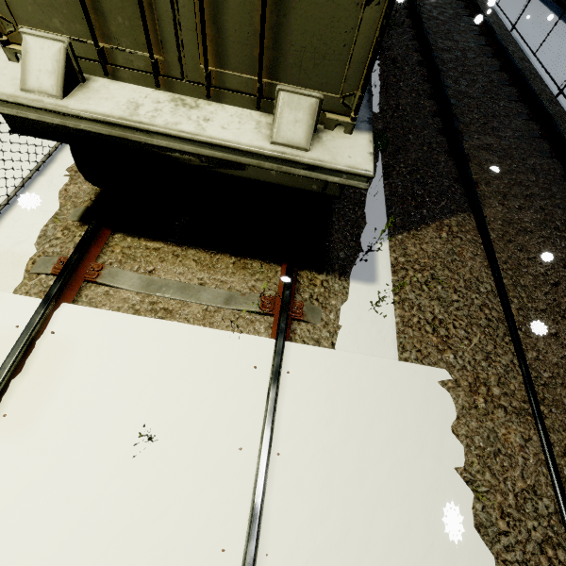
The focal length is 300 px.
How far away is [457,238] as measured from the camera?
388cm

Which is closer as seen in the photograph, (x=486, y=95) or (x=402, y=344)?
(x=402, y=344)

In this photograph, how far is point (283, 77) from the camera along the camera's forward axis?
6.88 feet

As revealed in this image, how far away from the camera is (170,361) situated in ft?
8.66

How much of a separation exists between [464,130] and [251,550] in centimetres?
673

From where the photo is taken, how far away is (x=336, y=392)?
105 inches

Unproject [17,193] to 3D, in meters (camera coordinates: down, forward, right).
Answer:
(-1.05, 3.62, -3.12)

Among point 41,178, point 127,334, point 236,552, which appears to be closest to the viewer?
point 236,552

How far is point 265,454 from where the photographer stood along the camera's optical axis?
7.36ft

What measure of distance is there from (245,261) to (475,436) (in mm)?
2773

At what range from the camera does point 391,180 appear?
15.0ft

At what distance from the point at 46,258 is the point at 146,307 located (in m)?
1.19

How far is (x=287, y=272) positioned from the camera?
3.14 m

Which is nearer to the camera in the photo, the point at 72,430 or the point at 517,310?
the point at 72,430

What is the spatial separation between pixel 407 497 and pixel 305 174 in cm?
258

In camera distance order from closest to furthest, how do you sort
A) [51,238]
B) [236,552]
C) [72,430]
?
1. [236,552]
2. [72,430]
3. [51,238]

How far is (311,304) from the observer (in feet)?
10.7

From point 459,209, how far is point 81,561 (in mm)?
5210

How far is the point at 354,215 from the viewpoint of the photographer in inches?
162

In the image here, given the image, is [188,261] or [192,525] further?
[188,261]

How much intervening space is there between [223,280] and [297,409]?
1.54 m

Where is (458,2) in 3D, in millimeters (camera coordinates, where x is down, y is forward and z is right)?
(-9096, 9906, 5716)

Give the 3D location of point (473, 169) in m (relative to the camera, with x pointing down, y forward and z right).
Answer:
(-1.82, 4.83, 3.05)
